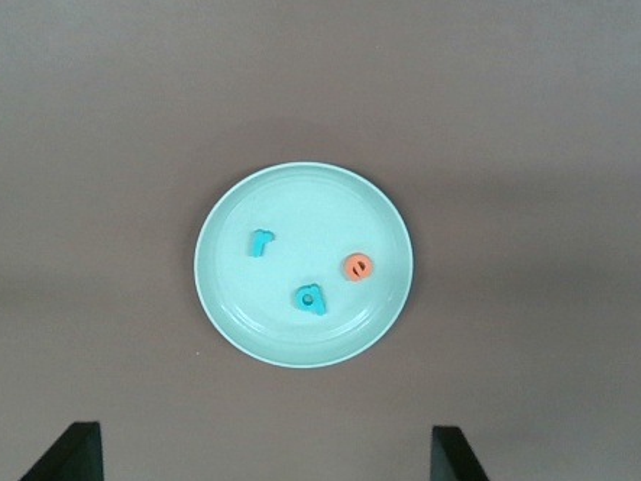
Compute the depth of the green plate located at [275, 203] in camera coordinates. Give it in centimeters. Around 51.1 centimeters.
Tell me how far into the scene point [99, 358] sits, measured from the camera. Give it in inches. Estimated at 21.9 inches.
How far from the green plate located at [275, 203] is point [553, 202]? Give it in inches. About 10.2 inches apart.
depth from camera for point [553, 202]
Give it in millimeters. About 524 millimeters from the camera.
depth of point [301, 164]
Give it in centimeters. About 47.7 centimeters from the camera.
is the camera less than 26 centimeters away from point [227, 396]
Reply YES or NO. NO
